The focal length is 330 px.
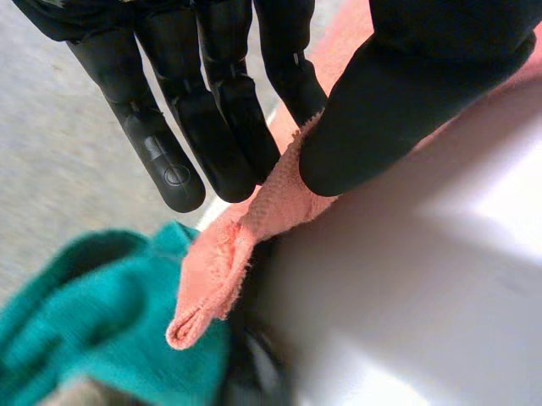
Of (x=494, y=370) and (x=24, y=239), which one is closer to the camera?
(x=494, y=370)

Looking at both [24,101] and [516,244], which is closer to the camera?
[516,244]

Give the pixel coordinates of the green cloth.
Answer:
[93, 330]

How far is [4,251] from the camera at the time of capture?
50.0 cm

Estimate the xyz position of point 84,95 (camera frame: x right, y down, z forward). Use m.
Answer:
(-0.291, -0.172, 0.512)

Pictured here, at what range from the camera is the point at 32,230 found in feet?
1.671

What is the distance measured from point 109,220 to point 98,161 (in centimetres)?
9.8

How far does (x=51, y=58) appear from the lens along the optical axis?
491mm

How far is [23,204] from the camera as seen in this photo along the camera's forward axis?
1.643 feet

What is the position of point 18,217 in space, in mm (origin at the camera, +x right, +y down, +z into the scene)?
(-386, 18, 501)

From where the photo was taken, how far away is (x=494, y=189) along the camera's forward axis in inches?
6.57

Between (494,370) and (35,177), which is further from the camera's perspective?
(35,177)

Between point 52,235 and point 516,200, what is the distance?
59.0 cm

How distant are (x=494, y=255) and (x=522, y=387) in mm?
54

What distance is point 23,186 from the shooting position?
1.633 feet

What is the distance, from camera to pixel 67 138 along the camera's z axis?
0.511 m

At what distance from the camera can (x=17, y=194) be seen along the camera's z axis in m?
0.496

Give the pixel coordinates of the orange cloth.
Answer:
(254, 228)

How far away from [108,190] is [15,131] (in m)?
0.151
